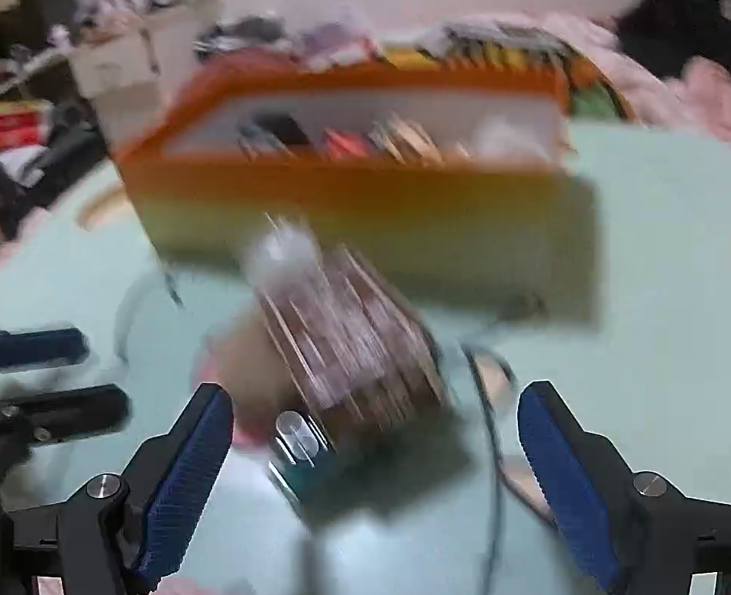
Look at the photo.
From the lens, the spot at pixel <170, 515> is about 7.4 centimetres away.
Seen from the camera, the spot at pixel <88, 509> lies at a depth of 6.6 centimetres.
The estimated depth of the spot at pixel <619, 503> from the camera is 6.7 centimetres.
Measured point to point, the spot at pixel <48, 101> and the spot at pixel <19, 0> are 57.2 centimetres apart.
